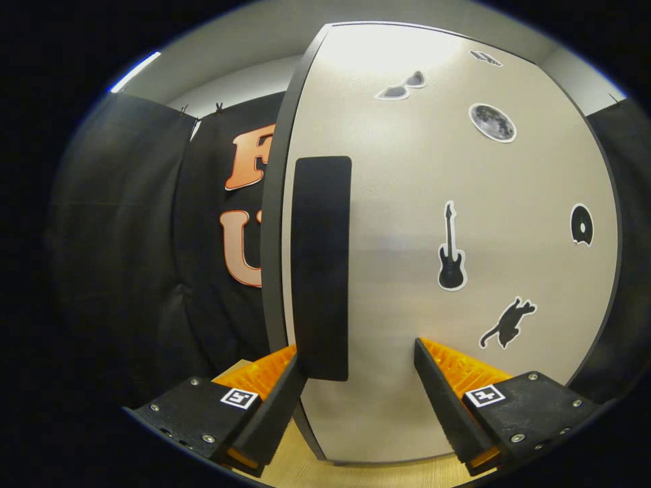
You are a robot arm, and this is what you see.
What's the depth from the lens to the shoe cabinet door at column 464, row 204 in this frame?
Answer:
About 13.9 cm.
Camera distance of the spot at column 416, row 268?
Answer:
14.6 cm or so.
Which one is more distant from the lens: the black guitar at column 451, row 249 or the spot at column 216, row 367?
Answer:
The farther one is the spot at column 216, row 367.
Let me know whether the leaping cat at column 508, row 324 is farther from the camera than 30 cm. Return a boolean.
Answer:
false
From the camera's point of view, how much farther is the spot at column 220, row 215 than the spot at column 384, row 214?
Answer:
It's 53.9 cm deeper.
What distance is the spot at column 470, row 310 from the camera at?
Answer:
It's roughly 13.5 cm from the lens.
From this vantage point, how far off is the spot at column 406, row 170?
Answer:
Around 15.0 cm.
